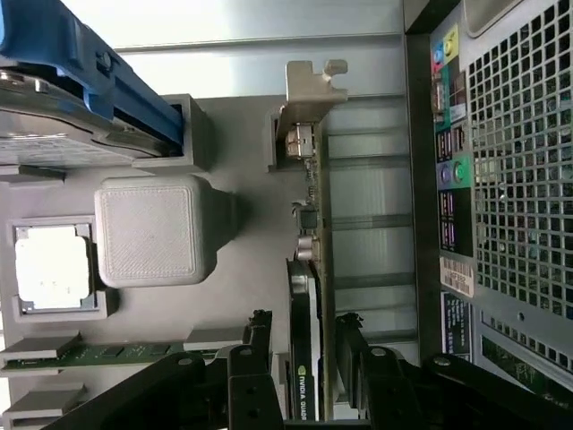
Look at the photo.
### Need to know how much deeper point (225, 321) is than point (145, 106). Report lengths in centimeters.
9.5 cm.

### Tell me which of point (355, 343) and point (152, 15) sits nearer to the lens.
Point (355, 343).

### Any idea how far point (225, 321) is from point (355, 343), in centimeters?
13.3 cm.

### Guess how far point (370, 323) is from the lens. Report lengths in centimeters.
24.1 cm.

